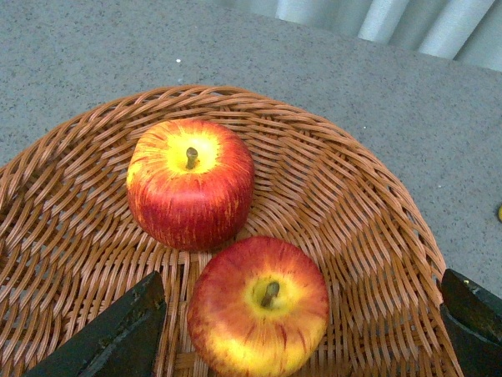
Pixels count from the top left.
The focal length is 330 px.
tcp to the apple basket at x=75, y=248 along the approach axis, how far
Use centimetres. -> 7.9 cm forward.
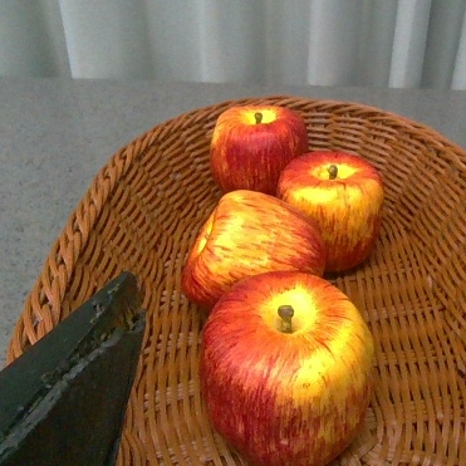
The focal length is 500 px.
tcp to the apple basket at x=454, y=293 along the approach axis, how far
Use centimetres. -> 13.4 cm forward.
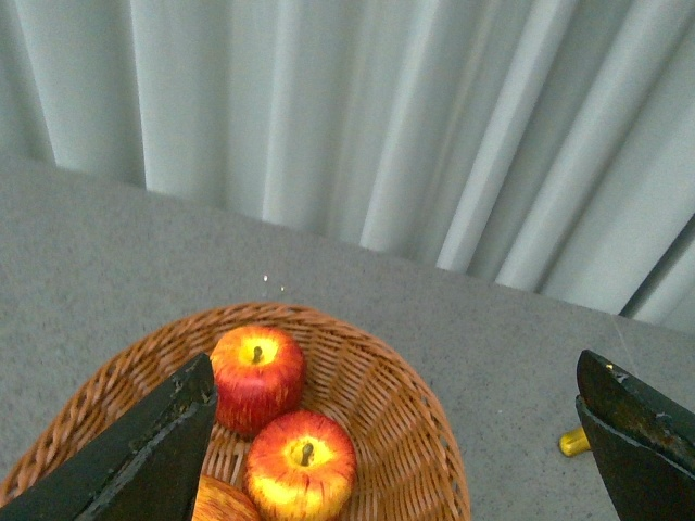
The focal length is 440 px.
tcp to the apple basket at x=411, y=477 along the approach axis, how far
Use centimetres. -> 9.7 cm forward.
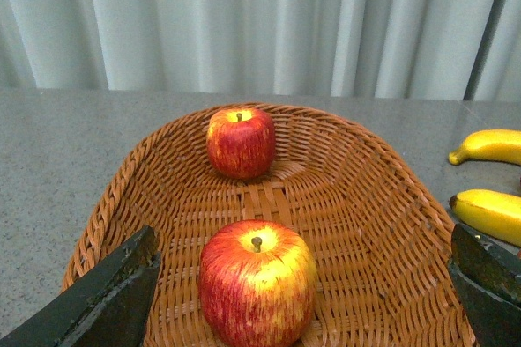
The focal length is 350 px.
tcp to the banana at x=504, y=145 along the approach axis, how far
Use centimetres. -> 30.1 cm forward.
